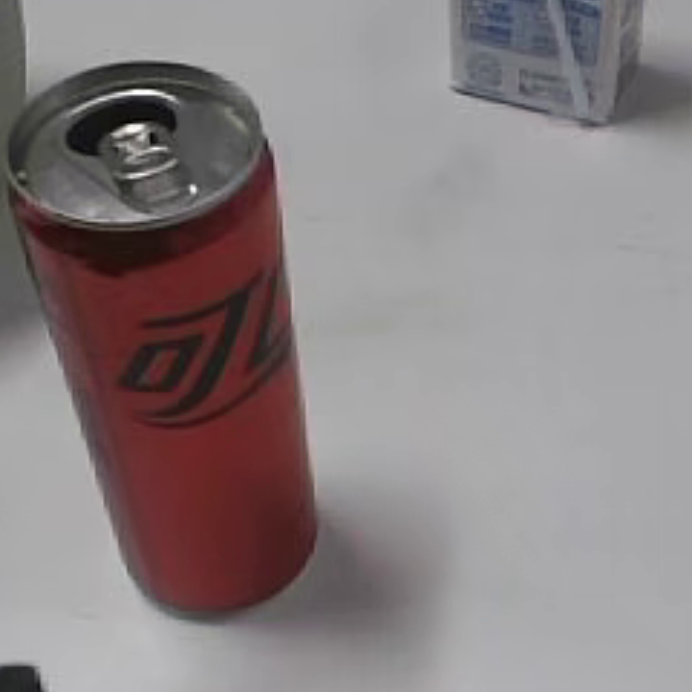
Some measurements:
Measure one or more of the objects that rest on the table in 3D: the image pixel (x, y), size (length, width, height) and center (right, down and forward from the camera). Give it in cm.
- red soda can: [145, 200]; [5.1, 4.8, 14.1]; [-3.5, 1.0, 34.4] cm

